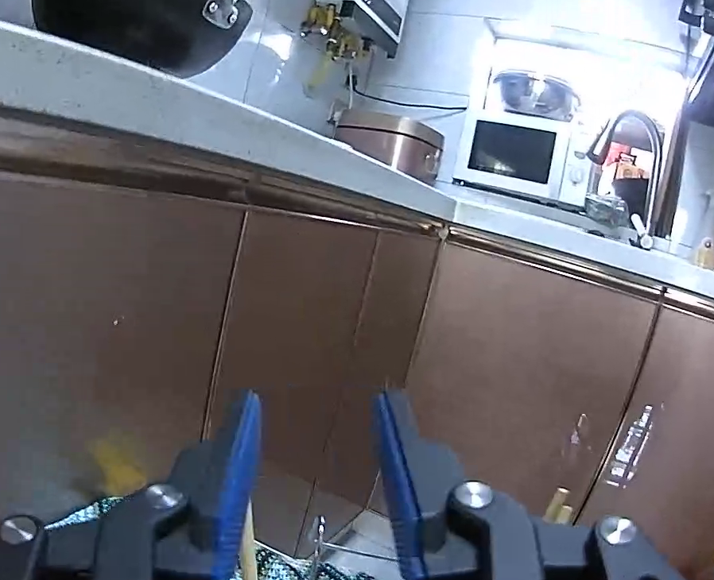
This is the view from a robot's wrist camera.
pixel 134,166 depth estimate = 30.0 centimetres
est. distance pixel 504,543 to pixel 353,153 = 50.7 centimetres
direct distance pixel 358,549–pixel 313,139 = 93.4 centimetres
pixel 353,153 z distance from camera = 54.0 centimetres
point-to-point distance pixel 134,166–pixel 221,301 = 16.0 centimetres
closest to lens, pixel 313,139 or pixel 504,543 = pixel 504,543
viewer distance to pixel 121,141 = 28.3 centimetres
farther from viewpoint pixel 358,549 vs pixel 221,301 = pixel 358,549
